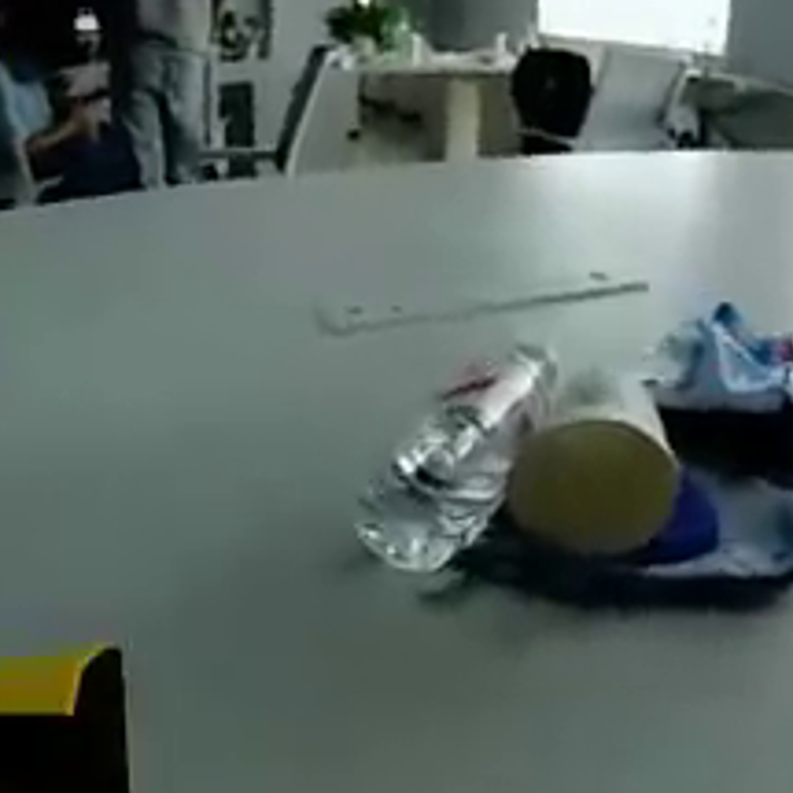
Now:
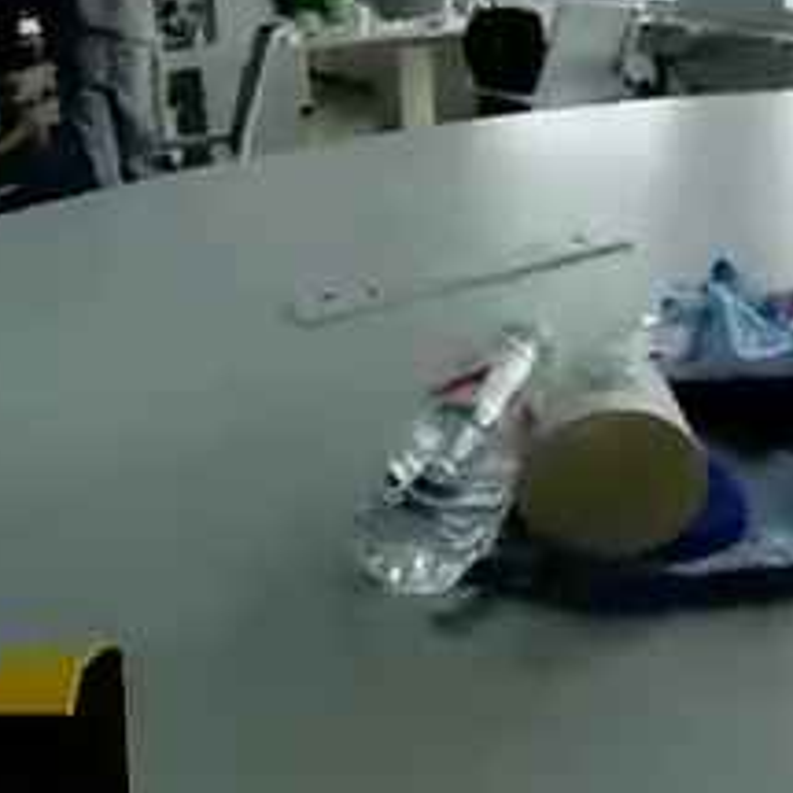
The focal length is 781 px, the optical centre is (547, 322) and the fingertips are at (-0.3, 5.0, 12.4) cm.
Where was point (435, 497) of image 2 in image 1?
[435, 488]
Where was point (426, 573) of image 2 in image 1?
[419, 552]
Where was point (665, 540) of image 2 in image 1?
[639, 544]
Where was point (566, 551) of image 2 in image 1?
[549, 546]
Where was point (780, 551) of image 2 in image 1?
[742, 564]
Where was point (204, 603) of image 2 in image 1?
[207, 582]
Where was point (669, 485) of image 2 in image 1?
[645, 493]
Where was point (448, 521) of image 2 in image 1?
[444, 510]
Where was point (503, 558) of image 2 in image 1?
[489, 547]
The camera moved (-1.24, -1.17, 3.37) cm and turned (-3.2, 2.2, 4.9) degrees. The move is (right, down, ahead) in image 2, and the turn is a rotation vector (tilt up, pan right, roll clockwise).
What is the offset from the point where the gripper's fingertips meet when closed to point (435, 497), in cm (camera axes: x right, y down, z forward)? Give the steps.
Same point in image 1: (435, 488)
Lens distortion: small
Without the rotation = (435, 488) rotated by (3.2, -2.2, -4.9) degrees = (418, 454)
Shift in y = 454 - 497 = -43 px
Pixels from centre = 454 - 322 = 132 px
Depth = (focal length * move down - pixels from centre * move ahead) / shift = (781 * (-1.17) - 132 * 3.37) / (-43) = (-913.77 - 444.84) / (-43) = -1358.61 / (-43) = 31.6 cm
Right of the camera: about -4.6 cm
Down from the camera: about 7.3 cm
From the fingertips = (right, down, depth) - fingertips = (-4.6, 7.3, 31.6) - (-0.3, 5.0, 12.4) = (-4.3, 2.3, 19.2) cm
Is that point where the fingertips would close? no
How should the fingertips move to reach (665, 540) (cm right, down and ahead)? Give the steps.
Same point in image 1: (639, 544)
Lens distortion: small
Without the rotation = (639, 544) rotated by (3.2, -2.2, -4.9) degrees = (624, 490)
Shift in y = 490 - 540 = -50 px
Pixels from centre = 490 - 322 = 168 px
Depth = (focal length * move down - pixels from centre * move ahead) / shift = (781 * (-1.17) - 168 * 3.37) / (-50) = (-913.77 - 566.16) / (-50) = -1479.93 / (-50) = 29.6 cm
Right of the camera: about 4.7 cm
Down from the camera: about 8.6 cm
From the fingertips = (right, down, depth) - fingertips = (4.7, 8.6, 29.6) - (-0.3, 5.0, 12.4) = (5.0, 3.6, 17.2) cm
Is that point where the fingertips would close? no
